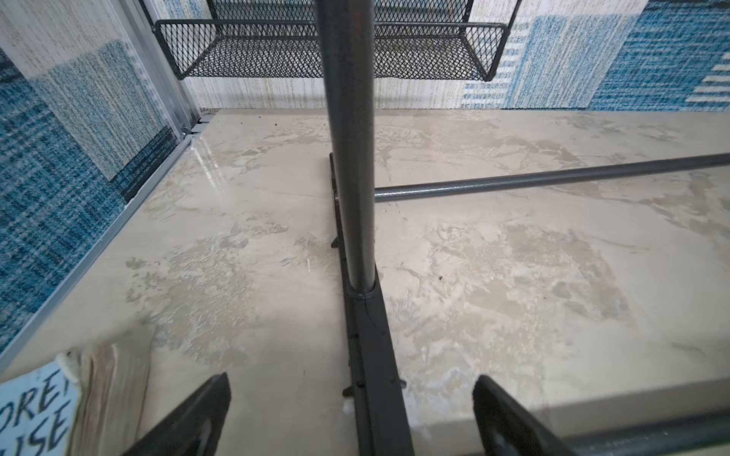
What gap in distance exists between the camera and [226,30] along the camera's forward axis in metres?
0.302

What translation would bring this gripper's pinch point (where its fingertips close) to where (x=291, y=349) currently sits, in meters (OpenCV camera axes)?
(-0.039, 0.024, 0.064)

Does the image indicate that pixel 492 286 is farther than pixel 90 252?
No

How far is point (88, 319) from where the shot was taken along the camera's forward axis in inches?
6.92

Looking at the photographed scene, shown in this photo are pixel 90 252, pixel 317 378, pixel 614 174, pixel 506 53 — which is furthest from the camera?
pixel 506 53

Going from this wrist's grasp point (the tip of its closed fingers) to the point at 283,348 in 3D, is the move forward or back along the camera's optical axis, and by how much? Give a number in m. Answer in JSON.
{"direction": "forward", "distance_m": 0.064}

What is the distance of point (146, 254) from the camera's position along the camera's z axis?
20.8cm

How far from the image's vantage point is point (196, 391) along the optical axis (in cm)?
7.9

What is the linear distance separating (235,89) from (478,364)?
40.8 cm

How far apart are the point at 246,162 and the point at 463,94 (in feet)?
1.002

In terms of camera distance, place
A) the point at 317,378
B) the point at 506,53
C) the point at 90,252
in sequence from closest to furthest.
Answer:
the point at 317,378
the point at 90,252
the point at 506,53

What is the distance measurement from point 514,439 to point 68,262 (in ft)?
1.228

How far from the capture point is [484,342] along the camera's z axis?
15.9cm

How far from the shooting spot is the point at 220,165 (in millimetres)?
275

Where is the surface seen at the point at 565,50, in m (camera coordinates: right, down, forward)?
(0.293, -0.220, 0.350)

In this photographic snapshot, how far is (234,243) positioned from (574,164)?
35.5cm

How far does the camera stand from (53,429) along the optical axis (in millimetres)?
107

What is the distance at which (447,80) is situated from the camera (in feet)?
1.143

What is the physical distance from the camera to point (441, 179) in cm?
26.1

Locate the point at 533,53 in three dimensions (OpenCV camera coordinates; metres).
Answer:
(0.251, -0.218, 0.353)

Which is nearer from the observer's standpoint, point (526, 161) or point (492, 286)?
point (492, 286)

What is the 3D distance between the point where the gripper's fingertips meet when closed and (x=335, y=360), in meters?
0.066

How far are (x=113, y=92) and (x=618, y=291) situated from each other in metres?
0.531

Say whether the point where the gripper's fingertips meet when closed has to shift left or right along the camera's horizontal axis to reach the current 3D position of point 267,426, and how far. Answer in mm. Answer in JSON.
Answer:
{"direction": "left", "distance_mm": 46}

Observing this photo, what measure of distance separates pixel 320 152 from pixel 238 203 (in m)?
0.100

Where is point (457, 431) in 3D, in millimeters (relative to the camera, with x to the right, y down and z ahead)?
(55, 103, 133)
